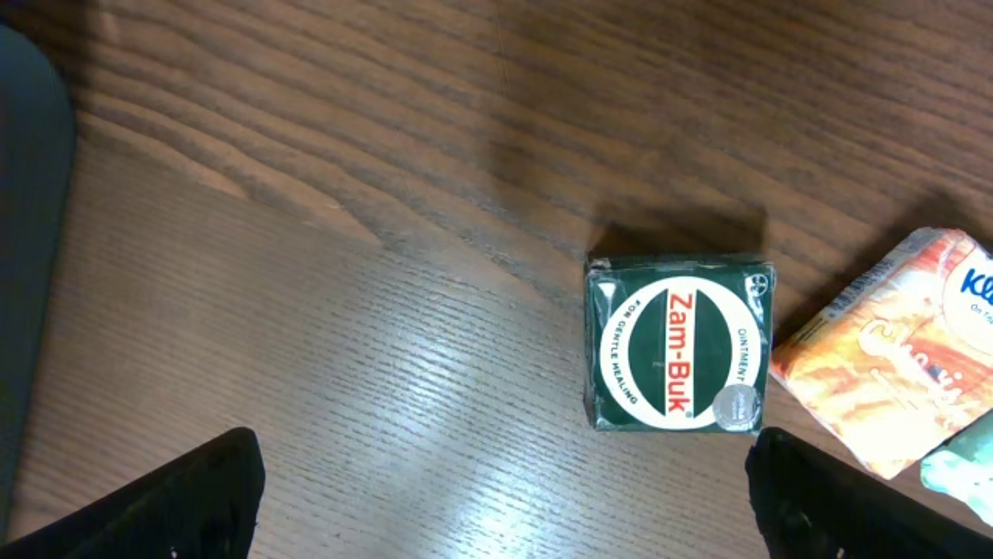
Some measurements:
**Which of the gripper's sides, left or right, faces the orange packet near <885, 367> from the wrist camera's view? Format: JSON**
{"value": "right"}

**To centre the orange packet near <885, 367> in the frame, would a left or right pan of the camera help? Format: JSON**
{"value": "right"}

